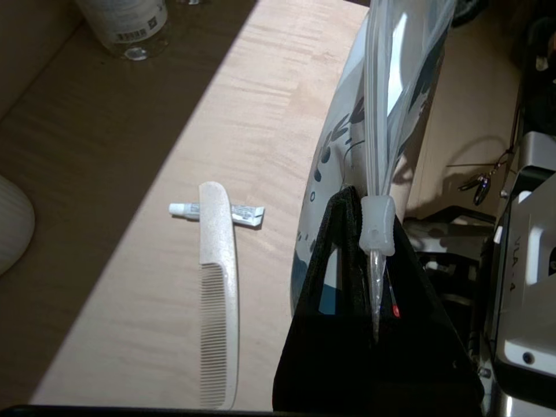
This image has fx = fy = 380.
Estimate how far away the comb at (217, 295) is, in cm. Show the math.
Real size ≈ 2.9 cm
Endpoints: (200, 295), (238, 295)
Size in pixels = 238 − 200 = 38 px
Distance = focal length × real size / size in pixels = 380 × 2.9 / 38 = 29.0 cm
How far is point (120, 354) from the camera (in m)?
0.261
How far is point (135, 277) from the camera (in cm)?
28.2
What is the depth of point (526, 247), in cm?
38.6
